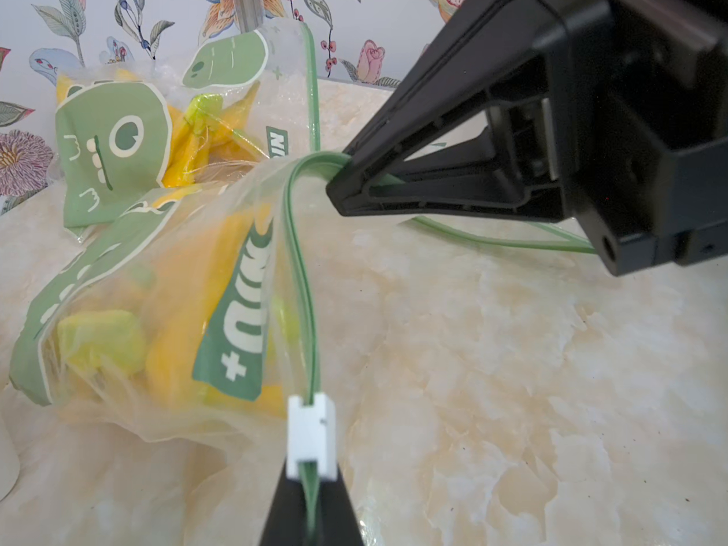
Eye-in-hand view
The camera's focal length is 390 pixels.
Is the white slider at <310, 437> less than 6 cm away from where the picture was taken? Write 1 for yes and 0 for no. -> 0
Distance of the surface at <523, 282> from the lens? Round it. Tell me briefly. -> The depth is 35 cm.
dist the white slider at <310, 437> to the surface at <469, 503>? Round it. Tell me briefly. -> It's about 19 cm.
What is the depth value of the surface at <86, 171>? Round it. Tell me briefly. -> Maybe 36 cm.
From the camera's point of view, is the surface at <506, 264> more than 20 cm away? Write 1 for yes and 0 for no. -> 1
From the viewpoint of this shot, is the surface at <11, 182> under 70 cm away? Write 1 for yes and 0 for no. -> 1
